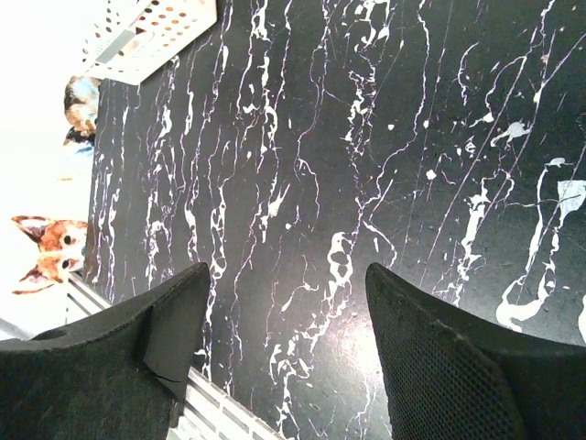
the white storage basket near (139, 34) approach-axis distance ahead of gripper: 13.3 inches
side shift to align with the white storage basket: Left by 6.7 inches
